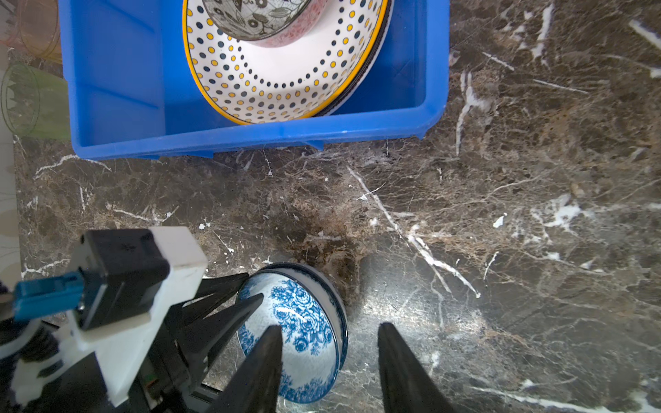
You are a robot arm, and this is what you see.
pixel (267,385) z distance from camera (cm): 7.5
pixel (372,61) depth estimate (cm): 19.0
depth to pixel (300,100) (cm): 22.4
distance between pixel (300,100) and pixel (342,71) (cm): 4.7
